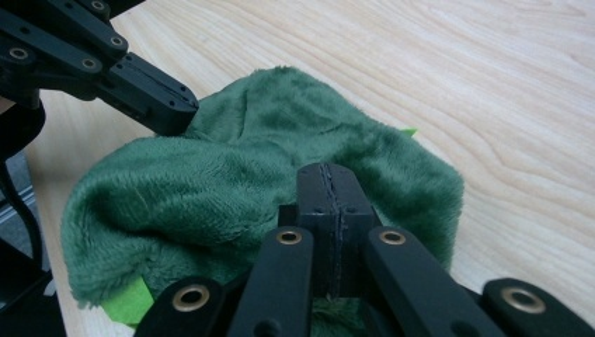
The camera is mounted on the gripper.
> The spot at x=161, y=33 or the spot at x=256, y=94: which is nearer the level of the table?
It's the spot at x=161, y=33.
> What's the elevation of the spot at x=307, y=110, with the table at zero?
It's 0.051 meters up.
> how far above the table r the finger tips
The tips are 0.068 meters up.
